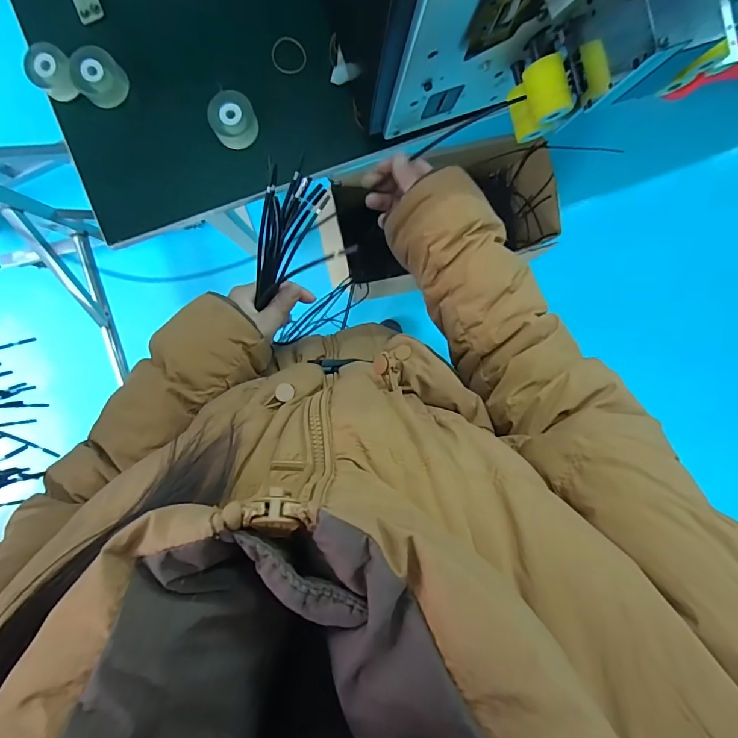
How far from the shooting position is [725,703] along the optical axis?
0.15 m

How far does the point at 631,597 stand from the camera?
17.5 centimetres

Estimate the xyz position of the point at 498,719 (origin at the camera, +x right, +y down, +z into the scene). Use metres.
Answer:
(0.028, 0.076, 0.095)

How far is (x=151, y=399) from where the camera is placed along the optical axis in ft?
1.12

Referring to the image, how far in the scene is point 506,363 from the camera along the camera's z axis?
1.238 feet

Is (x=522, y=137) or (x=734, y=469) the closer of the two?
(x=522, y=137)

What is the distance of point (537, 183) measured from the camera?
3.622 feet

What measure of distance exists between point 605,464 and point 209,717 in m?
0.23

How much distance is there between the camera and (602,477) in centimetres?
24.3

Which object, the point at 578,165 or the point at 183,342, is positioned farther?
the point at 578,165

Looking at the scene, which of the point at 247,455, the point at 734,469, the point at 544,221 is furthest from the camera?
the point at 734,469

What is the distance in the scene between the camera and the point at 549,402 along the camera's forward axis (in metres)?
0.34

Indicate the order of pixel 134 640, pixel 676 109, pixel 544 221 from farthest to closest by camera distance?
pixel 676 109 → pixel 544 221 → pixel 134 640

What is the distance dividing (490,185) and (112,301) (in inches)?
43.72

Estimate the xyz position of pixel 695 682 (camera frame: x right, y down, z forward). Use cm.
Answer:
(11.0, 10.6, 15.2)

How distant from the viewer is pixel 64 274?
100.6 centimetres

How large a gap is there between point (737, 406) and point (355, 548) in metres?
2.39

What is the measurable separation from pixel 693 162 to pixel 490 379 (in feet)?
5.35

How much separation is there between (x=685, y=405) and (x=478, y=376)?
2.14 meters

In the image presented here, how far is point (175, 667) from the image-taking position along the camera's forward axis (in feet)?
0.31

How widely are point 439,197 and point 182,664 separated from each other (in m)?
0.41

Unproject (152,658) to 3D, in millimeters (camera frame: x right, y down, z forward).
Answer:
(-49, 65, 92)

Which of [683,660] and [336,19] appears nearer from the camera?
[683,660]
